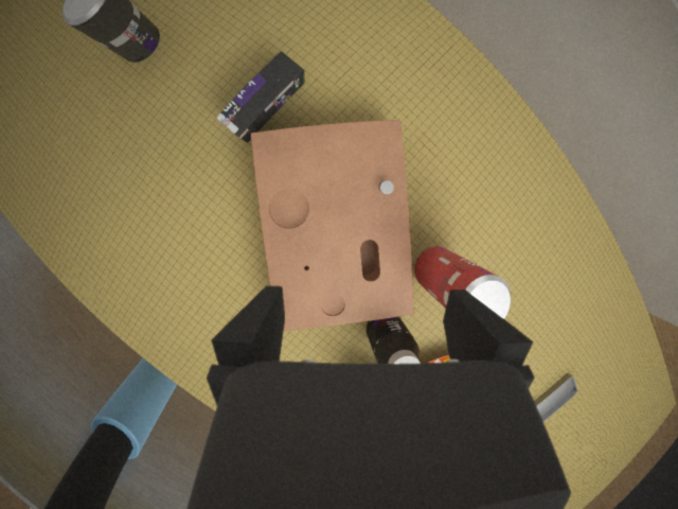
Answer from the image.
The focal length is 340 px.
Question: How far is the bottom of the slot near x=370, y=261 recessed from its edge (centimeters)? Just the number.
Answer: 3

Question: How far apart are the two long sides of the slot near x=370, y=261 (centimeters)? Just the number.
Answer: 2

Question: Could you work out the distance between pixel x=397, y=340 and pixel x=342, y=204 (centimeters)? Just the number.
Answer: 15

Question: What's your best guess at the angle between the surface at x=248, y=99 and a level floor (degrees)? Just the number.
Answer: 0

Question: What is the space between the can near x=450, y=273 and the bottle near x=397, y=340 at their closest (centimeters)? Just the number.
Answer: 5

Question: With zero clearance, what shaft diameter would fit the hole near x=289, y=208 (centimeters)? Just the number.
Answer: 4

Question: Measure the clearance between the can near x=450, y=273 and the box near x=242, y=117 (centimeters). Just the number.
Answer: 23

